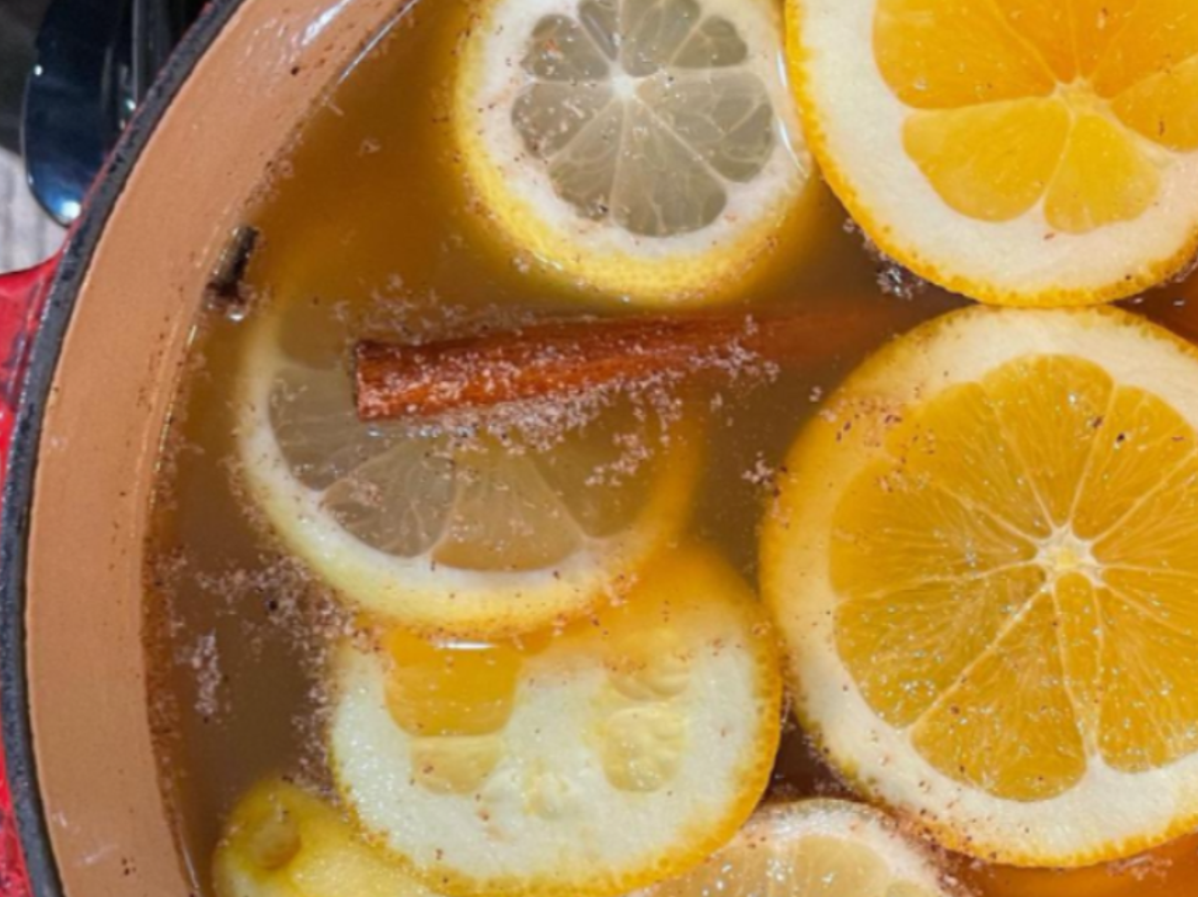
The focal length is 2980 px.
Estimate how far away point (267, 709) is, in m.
0.416
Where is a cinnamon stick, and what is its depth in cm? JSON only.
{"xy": [598, 355], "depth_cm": 40.8}
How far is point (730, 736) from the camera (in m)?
0.404
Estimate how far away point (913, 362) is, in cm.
40.8
